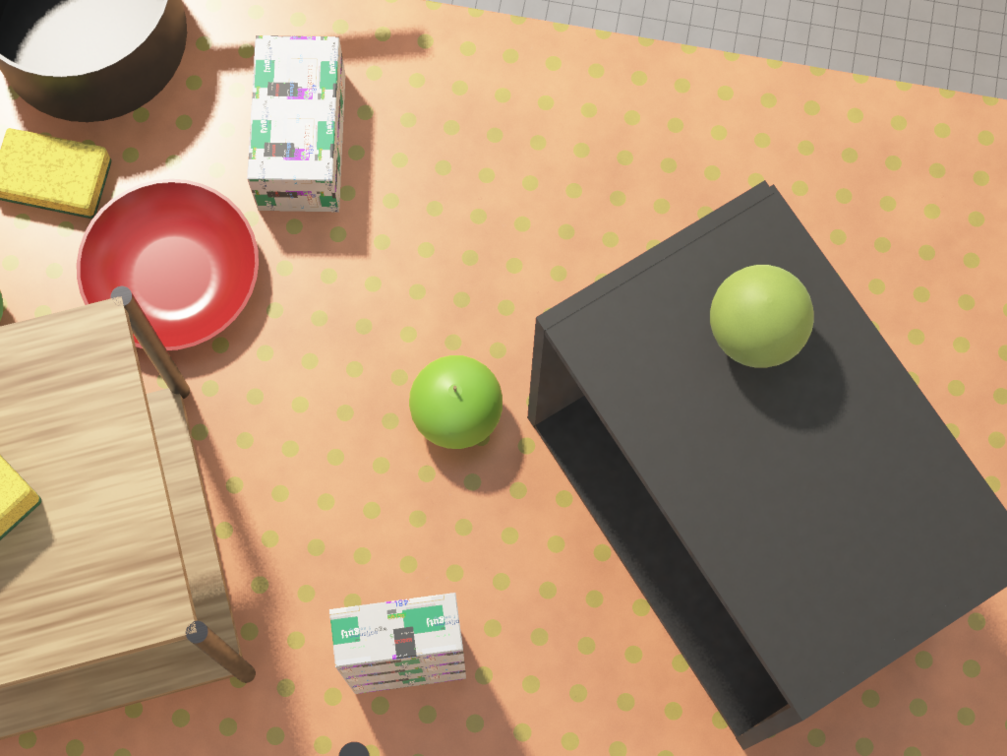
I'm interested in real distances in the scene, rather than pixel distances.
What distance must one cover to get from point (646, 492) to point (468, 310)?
0.695ft

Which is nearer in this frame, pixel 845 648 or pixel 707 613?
pixel 845 648

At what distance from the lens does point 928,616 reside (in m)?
1.127

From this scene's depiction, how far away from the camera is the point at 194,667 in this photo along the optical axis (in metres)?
1.365

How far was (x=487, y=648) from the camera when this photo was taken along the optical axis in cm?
138.7

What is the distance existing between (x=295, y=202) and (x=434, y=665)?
1.382ft

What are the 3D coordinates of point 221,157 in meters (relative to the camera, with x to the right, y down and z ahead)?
(-0.239, -0.187, 1.498)

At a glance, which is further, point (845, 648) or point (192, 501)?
point (192, 501)

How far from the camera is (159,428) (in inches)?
55.78

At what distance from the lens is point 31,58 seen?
1516 millimetres

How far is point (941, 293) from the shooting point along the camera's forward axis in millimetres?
1470

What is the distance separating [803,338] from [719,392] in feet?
0.234

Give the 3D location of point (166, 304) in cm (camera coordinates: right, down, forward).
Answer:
(-27.8, -6.0, 145.7)

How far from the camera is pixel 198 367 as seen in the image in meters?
1.447

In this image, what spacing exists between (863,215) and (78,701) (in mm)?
751

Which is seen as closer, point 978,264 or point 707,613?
point 707,613

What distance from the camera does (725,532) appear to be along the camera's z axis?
3.741 feet
